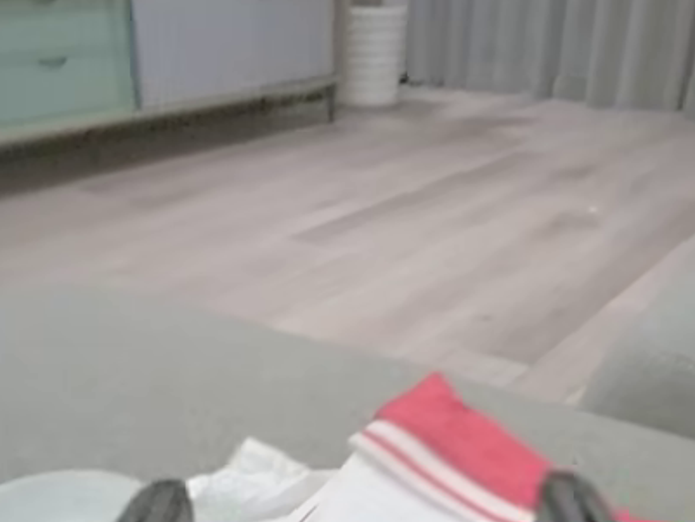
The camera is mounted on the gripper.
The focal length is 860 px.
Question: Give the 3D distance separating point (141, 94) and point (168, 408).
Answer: about 2.2 meters

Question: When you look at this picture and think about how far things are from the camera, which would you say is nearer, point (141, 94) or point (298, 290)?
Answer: point (298, 290)

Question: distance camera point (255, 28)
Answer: about 2.8 meters

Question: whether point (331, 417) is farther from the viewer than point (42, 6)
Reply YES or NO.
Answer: NO

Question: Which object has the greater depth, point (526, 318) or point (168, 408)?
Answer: point (526, 318)

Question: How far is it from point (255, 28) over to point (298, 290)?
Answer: about 1.4 meters

